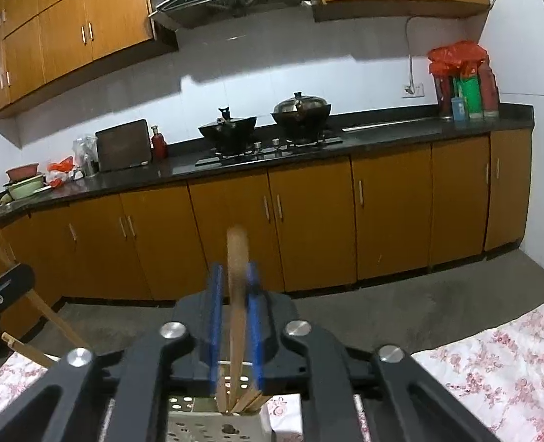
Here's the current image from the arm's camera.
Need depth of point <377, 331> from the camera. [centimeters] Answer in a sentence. Point <377, 331> has a depth from the camera of 122.2 centimeters.
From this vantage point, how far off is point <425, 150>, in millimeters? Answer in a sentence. Point <425, 150> sits 1252 millimeters from the camera.
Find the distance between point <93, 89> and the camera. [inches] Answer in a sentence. Point <93, 89> appears at a camera distance of 67.2 inches.
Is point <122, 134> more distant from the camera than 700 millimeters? yes
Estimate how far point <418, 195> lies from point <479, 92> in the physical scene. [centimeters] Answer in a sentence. In the real scene, point <479, 92> and point <418, 195> are separated by 86.4 centimeters, point to point.
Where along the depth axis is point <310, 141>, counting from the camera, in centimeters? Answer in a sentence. Point <310, 141> has a depth from the camera of 145.2 centimeters.
